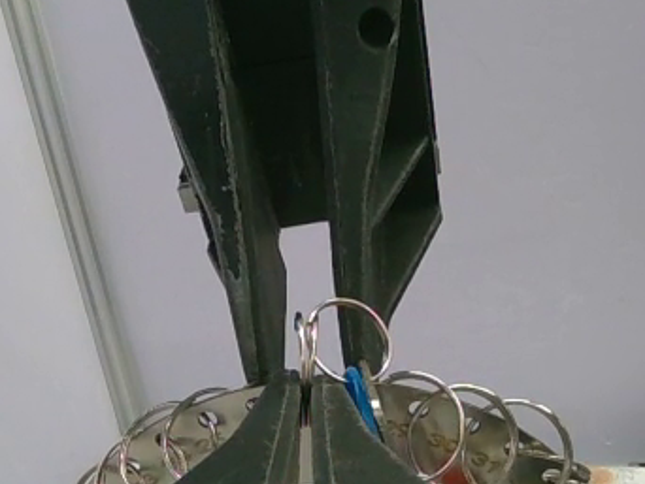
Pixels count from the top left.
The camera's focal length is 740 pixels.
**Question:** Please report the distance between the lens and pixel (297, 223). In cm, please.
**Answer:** 21.9 centimetres

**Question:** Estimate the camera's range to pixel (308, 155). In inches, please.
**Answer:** 8.2 inches

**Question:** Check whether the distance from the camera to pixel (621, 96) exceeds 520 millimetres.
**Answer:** Yes

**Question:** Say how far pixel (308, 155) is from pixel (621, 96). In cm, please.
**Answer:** 59.1 centimetres

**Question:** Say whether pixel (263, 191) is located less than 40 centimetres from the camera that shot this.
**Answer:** Yes

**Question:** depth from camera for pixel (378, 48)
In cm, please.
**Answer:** 16.6 centimetres

